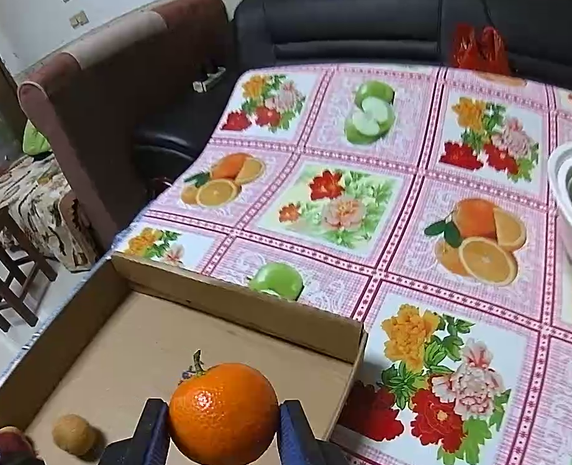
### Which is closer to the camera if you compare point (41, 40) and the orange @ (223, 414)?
The orange @ (223, 414)

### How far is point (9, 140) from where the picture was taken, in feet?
8.2 feet

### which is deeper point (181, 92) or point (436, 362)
Point (181, 92)

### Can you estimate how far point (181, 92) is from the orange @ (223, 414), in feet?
5.0 feet

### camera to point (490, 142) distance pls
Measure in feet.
1.0 feet

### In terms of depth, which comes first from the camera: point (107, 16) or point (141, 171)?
Point (141, 171)

